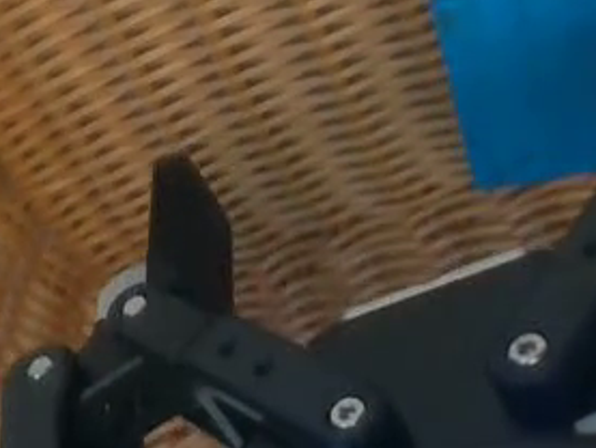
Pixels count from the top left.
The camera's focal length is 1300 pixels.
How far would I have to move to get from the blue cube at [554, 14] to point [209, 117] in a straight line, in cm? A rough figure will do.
12 cm
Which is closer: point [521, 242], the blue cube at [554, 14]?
The blue cube at [554, 14]
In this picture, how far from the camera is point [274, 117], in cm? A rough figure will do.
36 cm
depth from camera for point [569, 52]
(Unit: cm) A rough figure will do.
28 cm
